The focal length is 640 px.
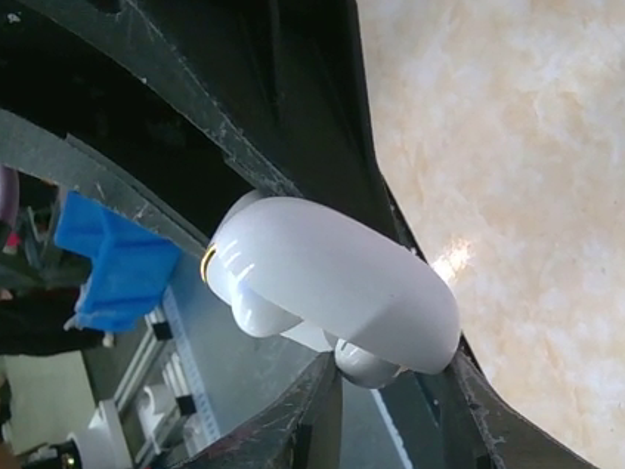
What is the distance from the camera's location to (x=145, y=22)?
0.14 meters

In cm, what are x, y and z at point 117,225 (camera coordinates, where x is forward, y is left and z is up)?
(85.4, 24.2, 1.0)

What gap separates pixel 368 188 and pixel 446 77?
1.222ft

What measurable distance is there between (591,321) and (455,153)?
16.9 centimetres

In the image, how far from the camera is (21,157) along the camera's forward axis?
172 millimetres

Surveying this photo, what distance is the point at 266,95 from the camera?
151mm

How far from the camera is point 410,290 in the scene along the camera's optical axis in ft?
0.41

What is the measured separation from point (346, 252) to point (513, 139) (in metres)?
0.35

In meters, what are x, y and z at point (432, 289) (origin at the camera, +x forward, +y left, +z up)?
(0.126, -0.024, -0.011)

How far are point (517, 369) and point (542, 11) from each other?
24.9cm

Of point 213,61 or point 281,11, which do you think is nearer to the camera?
point 213,61

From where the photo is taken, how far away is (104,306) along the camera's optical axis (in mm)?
966

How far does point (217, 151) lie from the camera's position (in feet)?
0.61

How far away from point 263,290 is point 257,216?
0.01 meters

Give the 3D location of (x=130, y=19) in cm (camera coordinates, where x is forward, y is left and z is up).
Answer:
(13.9, 3.6, 4.3)

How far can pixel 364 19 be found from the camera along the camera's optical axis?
0.58 m

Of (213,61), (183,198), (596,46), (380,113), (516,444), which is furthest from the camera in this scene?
(380,113)

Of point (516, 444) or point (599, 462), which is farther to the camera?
point (599, 462)

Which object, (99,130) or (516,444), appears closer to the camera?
(516,444)

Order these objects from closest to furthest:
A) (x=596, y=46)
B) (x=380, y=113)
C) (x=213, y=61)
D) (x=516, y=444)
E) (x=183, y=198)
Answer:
(x=516, y=444) → (x=213, y=61) → (x=183, y=198) → (x=596, y=46) → (x=380, y=113)

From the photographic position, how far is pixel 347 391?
61.9cm

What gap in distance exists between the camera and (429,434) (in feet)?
1.72

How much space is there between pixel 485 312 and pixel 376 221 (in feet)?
1.16
